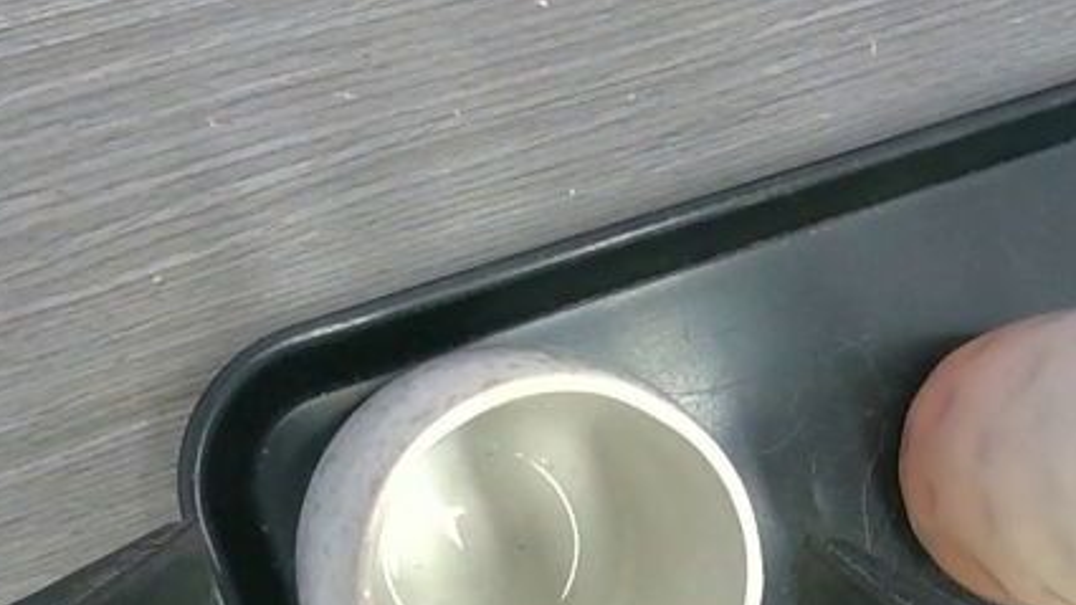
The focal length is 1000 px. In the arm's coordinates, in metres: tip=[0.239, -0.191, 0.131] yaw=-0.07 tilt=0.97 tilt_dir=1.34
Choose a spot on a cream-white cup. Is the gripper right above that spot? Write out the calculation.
Cream-white cup: pixel (527, 548)
Where the gripper would land: (404, 529)
Offset right in the image ≈ 0.032 m
Offset up in the image ≈ -0.005 m
Image right, in the arm's axes = (cos(yaw), sin(yaw)) = (cos(-0.07), sin(-0.07)) = (0.998, -0.070)
Image up, in the arm's axes = (-sin(yaw), cos(yaw)) = (0.070, 0.998)
Move = offset right × image right + offset up × image up = 0.032 × (0.998, -0.070) + (-0.005) × (0.070, 0.998) = (0.032, -0.007) m
Target = tip + move = (0.239, -0.191) + (0.032, -0.007) = (0.271, -0.198) m
Length of the move = √(0.032² + (-0.007)²) = 0.033 m
Lined up (within 0.02 m)? 0.033 ≥ 0.02, so no
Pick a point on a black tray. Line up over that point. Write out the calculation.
Black tray: pixel (786, 305)
Where the gripper would land: (404, 529)
Offset right in the image ≈ 0.110 m
Offset up in the image ≈ 0.065 m
Image right, in the arm's axes = (cos(yaw), sin(yaw)) = (cos(-0.07), sin(-0.07)) = (0.998, -0.070)
Image up, in the arm's axes = (-sin(yaw), cos(yaw)) = (0.070, 0.998)
Move = offset right × image right + offset up × image up = 0.110 × (0.998, -0.070) + 0.065 × (0.070, 0.998) = (0.114, 0.057) m
Target = tip + move = (0.239, -0.191) + (0.114, 0.057) = (0.353, -0.134) m
Length of the move = √(0.114² + 0.057²) = 0.127 m
Already lined up (within 0.02 m)? 0.127 ≥ 0.02, so no
